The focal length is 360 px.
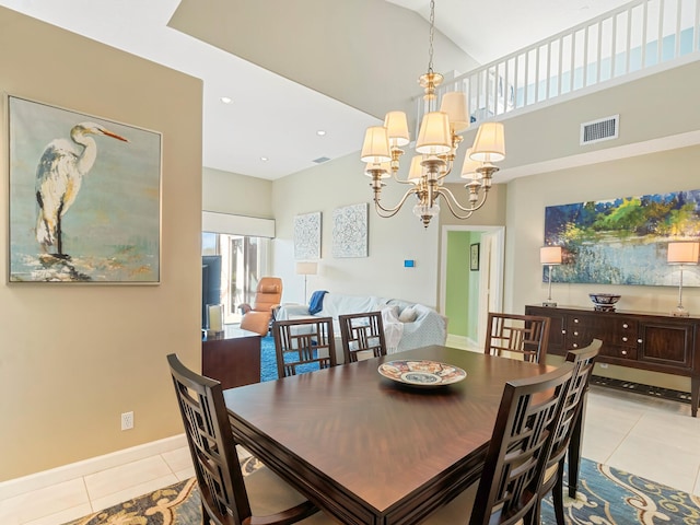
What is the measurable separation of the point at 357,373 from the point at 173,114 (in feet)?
7.30

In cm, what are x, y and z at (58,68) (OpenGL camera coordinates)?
(-174, 116, -216)

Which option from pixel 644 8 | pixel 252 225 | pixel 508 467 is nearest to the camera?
pixel 508 467

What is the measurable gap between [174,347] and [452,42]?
619 cm

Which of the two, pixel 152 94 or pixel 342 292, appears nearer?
pixel 152 94

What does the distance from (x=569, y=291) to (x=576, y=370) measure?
3.88 meters

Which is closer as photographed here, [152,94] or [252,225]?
[152,94]

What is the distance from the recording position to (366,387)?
5.61ft

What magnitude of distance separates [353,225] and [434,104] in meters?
2.32

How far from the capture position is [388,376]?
69.1 inches

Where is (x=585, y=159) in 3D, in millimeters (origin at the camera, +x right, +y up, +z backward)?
(2626, 1152, -4031)

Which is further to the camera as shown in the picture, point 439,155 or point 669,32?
point 669,32

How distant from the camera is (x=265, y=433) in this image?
123cm

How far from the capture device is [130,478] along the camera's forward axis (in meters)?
2.22

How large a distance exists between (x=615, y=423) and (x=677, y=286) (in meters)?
1.65

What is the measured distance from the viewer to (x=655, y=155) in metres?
3.85

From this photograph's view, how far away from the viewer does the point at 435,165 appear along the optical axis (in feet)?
6.91

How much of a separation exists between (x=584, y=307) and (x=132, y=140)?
189 inches

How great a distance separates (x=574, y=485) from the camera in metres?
2.10

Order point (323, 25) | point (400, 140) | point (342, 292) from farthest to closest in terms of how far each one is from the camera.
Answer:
1. point (342, 292)
2. point (323, 25)
3. point (400, 140)

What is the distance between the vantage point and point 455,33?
577 centimetres

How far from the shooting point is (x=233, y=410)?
1.42 m

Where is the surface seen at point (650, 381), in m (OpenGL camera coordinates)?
(3.28, -1.30, -3.96)
